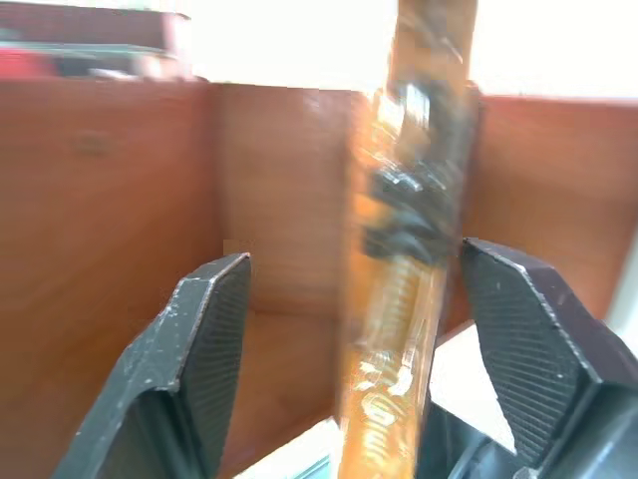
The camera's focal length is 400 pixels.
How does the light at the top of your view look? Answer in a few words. Very bright and washed out
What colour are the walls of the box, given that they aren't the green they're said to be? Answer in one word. Brown
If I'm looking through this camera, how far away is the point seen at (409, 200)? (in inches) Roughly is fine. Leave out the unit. 4
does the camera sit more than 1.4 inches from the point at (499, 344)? yes
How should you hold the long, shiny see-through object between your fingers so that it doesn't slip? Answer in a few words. Firmly, with even pressure
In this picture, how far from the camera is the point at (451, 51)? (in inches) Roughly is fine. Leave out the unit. 3
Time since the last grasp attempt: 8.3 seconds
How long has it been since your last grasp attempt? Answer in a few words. 8.3 seconds
